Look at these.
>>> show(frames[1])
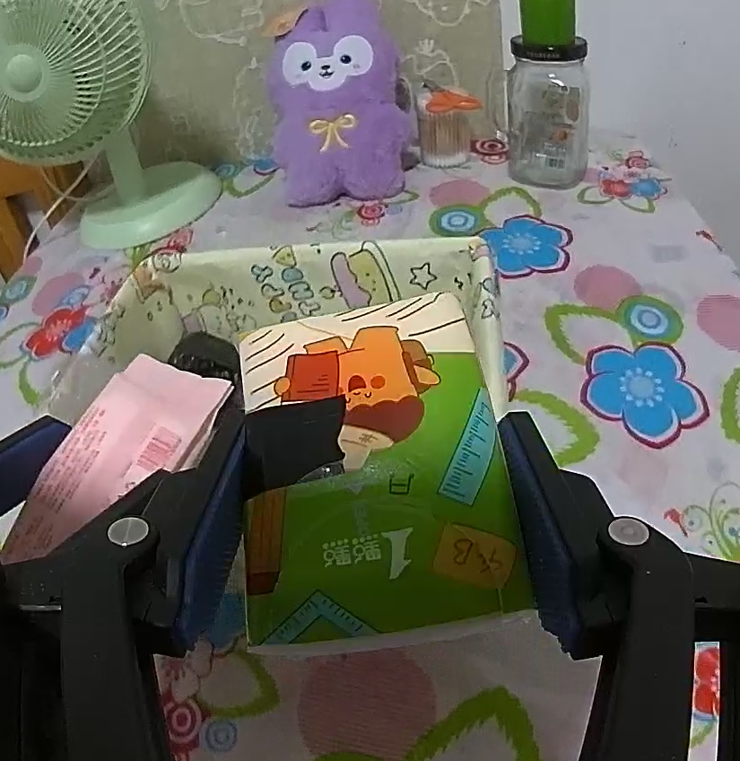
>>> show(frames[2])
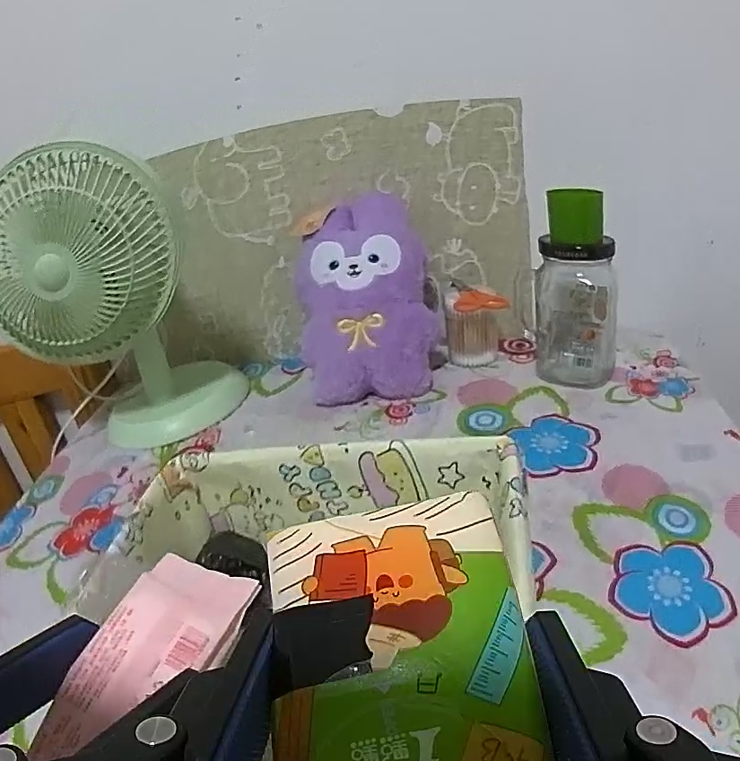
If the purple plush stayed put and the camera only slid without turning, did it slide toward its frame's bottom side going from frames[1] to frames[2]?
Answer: no
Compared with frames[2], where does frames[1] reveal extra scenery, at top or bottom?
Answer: bottom
